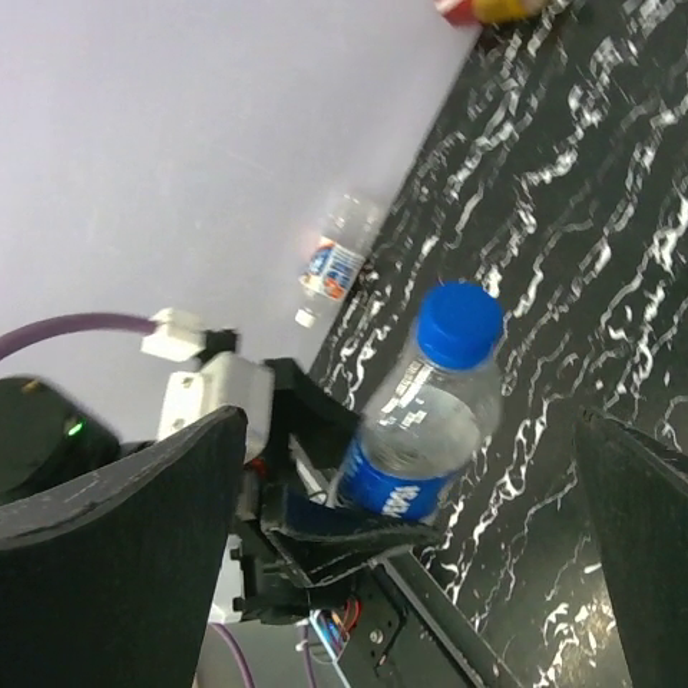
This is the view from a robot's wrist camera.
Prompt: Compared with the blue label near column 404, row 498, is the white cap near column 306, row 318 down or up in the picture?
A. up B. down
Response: A

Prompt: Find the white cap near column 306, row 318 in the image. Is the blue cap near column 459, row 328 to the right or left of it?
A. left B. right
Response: B

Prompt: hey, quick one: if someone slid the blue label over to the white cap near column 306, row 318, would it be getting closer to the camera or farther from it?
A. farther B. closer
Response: A

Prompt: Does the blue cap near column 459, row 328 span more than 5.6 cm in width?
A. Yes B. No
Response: B

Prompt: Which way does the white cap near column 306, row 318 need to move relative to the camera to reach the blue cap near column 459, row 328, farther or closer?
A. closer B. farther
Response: A

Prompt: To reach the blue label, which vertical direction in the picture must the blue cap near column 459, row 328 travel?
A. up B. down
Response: B

